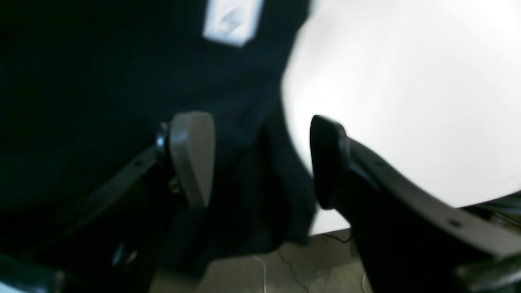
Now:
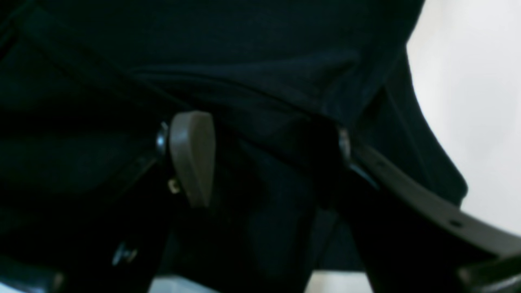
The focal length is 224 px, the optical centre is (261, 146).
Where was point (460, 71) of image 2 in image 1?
[313, 83]
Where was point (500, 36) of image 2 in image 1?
[337, 60]
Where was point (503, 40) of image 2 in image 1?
[339, 63]
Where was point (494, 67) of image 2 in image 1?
[335, 80]
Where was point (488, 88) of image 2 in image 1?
[332, 93]
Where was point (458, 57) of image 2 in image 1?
[311, 74]
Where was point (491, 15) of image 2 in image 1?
[330, 47]
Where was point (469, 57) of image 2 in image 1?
[318, 74]
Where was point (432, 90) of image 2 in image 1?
[296, 97]
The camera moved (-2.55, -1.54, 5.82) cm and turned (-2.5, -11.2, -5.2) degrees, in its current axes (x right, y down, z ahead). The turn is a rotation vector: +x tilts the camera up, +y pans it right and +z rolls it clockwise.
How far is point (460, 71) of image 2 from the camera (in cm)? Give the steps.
In image 1: (313, 83)
Lens distortion: small
Without the rotation = (313, 83) rotated by (2.5, 11.2, 5.2) degrees = (370, 75)
Disparity in x = 370 - 460 = -90 px
Pixels from centre = 370 - 261 = 109 px
Depth = (focal length × move right - pixels from centre × move ahead) / disparity = (224 × (-2.55) - 109 × 5.82) / (-90) = (-571.2 - 634.38) / (-90) = -1205.58 / (-90) = 13.4 cm
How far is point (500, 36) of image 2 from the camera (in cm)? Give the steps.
In image 1: (337, 60)
Lens distortion: too large to triangulate
Depth by eye ≈ 13.1 cm
